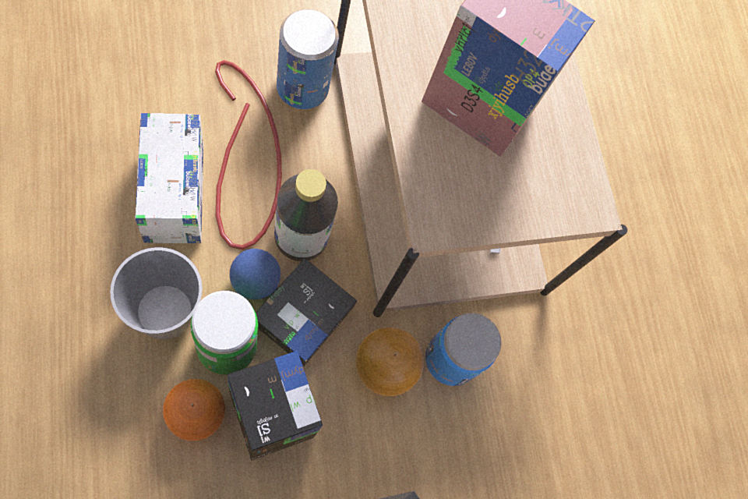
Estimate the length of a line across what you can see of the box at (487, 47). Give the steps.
Real span ≈ 9.5 cm
Opposite edges: (452, 23), (548, 89)
Span in pixels = √((548 − 452)² + (89 − 23)²) = 116 px
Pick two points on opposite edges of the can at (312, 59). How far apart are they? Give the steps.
Real span ≈ 6.3 cm
Opposite edges: (278, 57), (334, 61)
Span in pixels = √((334 − 278)² + (61 − 57)²) = 56 px
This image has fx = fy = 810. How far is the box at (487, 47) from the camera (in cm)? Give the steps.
Distance from the camera = focal length × real span ÷ span in pixels = 810 × 9.5 ÷ 116 = 66.3 cm
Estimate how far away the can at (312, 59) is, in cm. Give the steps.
Distance from the camera = focal length × real span ÷ span in pixels = 810 × 6.3 ÷ 56 = 91.1 cm
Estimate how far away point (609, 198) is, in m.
0.779
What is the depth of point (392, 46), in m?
0.799
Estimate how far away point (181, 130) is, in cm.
88.7
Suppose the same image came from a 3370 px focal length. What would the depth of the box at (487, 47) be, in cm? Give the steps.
Distance from the camera = focal length × real span ÷ span in pixels = 3370 × 9.5 ÷ 116 = 276.0 cm
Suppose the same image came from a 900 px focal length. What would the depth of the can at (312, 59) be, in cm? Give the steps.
Distance from the camera = focal length × real span ÷ span in pixels = 900 × 6.3 ÷ 56 = 101.2 cm
